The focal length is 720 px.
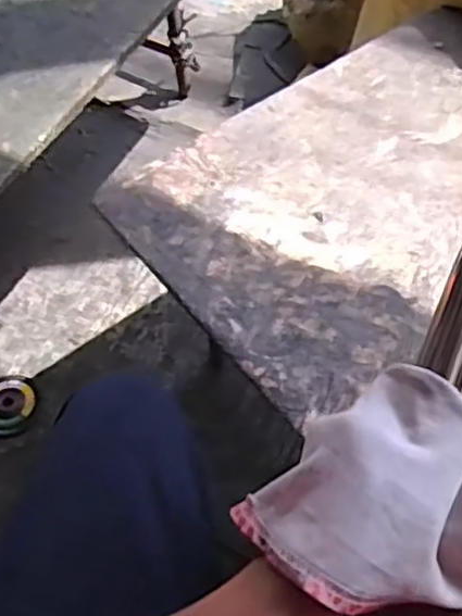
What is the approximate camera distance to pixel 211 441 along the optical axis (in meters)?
1.151

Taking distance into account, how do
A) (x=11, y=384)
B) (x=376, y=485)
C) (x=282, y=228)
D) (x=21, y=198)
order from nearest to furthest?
(x=376, y=485), (x=282, y=228), (x=11, y=384), (x=21, y=198)

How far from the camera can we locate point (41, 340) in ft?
3.859

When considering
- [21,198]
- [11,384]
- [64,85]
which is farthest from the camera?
[21,198]

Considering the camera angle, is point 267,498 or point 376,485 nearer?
point 376,485

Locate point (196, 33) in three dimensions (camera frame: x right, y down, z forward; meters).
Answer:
(-0.073, -0.589, 1.525)

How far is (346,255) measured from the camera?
2.423 feet

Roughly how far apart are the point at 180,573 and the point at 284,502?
163 mm

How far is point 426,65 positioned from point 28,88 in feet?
1.648

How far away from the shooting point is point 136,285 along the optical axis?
1.223 meters

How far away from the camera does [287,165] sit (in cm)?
79.6

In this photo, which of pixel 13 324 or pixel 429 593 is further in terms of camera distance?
pixel 13 324

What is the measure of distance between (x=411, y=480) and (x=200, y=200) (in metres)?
0.481

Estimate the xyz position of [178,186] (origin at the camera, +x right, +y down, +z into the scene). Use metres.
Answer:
(-0.056, -0.132, 0.780)

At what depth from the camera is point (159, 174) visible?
0.794m

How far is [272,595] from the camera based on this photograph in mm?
343

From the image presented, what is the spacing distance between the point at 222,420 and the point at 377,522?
0.818 meters

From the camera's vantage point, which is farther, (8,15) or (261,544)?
(8,15)

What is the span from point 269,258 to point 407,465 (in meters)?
0.411

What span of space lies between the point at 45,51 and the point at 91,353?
464 millimetres

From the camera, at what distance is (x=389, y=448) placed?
351 mm

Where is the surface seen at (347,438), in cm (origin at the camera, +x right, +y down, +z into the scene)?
(5.7, 6.4, 35.5)

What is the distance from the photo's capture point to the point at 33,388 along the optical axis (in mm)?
1126
